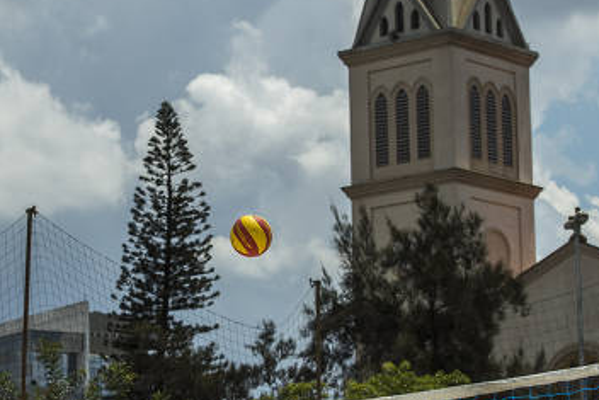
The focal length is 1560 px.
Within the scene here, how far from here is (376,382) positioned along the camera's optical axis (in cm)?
3730

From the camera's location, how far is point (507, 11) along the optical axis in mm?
75356

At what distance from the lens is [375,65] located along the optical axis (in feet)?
240

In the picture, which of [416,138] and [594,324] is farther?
[416,138]

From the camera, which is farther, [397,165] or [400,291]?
[397,165]

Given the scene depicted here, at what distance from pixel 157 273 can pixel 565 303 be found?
47.6 ft

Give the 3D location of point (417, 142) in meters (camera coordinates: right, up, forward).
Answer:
(5.34, 2.61, 71.13)

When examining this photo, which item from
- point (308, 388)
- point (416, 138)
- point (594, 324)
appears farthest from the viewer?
point (416, 138)

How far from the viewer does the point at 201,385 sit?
171 ft

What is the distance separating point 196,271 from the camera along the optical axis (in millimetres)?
56225

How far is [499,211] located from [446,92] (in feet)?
19.5

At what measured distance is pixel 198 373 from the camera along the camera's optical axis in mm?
52699

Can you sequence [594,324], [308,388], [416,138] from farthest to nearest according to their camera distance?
[416,138]
[594,324]
[308,388]

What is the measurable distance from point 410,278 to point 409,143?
80.5 feet

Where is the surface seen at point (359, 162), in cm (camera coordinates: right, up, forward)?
(277, 172, 7218)

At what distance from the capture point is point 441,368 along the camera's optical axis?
45282mm

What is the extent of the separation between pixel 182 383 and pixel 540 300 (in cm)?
1320

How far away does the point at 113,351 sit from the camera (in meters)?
59.9

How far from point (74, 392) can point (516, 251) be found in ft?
112

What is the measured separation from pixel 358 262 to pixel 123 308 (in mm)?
10284

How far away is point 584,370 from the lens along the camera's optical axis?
10.0 m

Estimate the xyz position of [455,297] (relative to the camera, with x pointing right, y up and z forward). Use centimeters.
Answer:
(462, -289, 4649)

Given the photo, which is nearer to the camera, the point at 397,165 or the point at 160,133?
the point at 160,133
